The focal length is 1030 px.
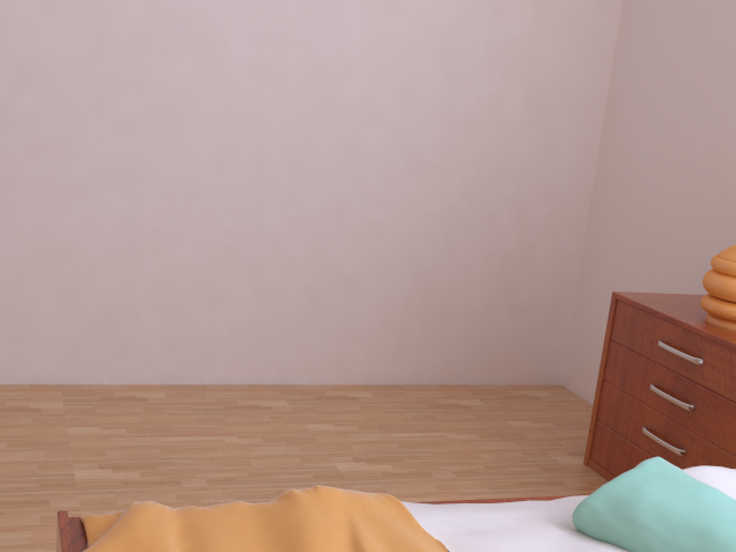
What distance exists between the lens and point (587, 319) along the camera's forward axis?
4.34 m

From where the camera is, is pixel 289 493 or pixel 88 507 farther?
pixel 88 507

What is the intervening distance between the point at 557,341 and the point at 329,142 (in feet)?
4.46

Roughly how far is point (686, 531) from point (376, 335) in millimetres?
2208

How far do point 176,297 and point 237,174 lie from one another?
0.52 metres

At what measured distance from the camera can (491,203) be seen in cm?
421

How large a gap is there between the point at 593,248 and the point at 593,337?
376 millimetres

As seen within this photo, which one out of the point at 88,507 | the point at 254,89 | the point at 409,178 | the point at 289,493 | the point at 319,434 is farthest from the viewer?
the point at 409,178

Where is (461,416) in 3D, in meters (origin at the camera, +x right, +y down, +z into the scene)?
(0.36, 0.54, 3.94)

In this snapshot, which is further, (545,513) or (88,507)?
(88,507)

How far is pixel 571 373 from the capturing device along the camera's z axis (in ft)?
14.6

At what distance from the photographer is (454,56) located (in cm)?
402

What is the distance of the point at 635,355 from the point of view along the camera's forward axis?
330cm

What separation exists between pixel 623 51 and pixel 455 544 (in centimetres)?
267

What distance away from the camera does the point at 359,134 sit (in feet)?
13.0

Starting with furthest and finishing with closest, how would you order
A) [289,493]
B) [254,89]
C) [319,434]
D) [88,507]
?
[254,89]
[319,434]
[88,507]
[289,493]

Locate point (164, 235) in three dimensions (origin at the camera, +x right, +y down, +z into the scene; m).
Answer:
(-0.75, -0.15, 3.81)

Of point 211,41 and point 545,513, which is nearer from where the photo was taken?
point 545,513

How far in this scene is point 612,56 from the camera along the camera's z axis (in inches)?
167

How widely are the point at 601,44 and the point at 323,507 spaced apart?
2724 mm

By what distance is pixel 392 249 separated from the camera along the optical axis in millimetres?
4114

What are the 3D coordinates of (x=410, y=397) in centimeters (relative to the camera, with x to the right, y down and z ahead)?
(17, 49, 410)

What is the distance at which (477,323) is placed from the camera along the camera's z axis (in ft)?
14.1
